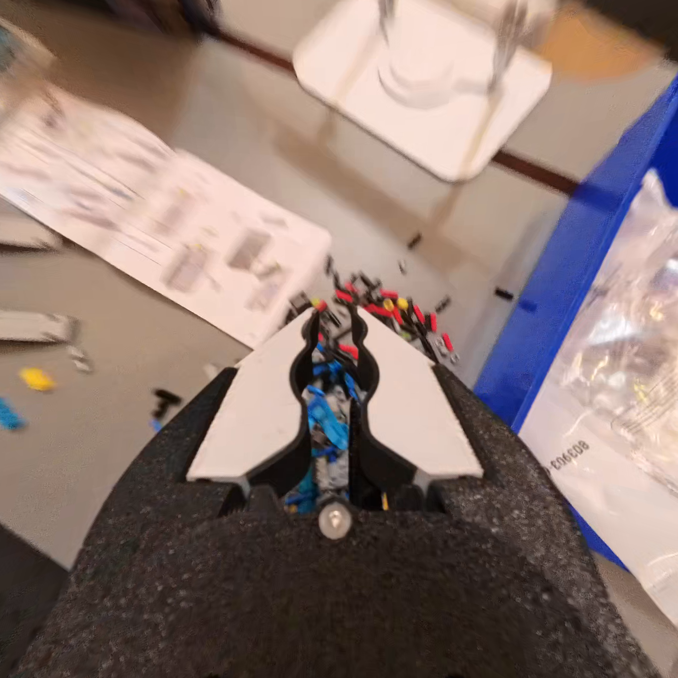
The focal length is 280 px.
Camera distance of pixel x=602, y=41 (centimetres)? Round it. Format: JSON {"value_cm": 14}
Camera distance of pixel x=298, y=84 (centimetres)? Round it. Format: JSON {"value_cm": 30}
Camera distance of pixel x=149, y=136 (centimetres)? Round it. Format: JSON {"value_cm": 27}
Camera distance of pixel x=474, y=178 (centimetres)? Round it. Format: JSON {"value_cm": 27}
